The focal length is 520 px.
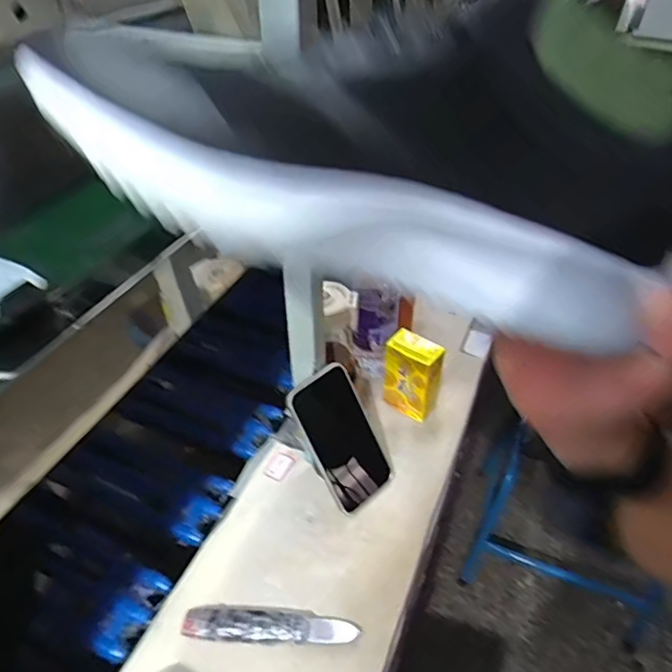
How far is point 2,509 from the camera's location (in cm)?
36.7

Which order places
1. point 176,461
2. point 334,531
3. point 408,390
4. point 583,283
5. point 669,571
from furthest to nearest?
point 176,461 > point 408,390 > point 334,531 > point 669,571 > point 583,283

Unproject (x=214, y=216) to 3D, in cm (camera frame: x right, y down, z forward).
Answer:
(-4.5, -4.4, 19.2)

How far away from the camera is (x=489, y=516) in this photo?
4.401ft

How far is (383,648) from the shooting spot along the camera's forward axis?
491mm

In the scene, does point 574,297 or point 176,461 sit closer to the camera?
point 574,297

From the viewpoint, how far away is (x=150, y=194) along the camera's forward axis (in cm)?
18.7

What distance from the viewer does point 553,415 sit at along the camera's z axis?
0.312m

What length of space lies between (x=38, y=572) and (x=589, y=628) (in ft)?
3.693

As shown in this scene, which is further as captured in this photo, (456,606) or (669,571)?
(456,606)

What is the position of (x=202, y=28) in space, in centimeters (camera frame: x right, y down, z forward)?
(-10.5, -24.3, 40.8)

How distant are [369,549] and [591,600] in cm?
89.6

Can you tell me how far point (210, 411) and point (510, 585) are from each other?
2.890ft

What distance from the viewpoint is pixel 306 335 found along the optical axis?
1.858 feet

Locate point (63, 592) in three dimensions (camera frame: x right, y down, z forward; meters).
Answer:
(-0.319, 0.301, 0.605)

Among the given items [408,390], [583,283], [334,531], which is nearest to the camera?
[583,283]

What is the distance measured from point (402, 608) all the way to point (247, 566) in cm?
16.4

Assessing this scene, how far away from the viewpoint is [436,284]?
225 millimetres

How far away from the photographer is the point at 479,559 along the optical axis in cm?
125.8

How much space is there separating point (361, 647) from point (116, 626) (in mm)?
282

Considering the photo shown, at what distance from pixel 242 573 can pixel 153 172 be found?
18.38 inches

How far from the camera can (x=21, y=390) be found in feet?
2.350
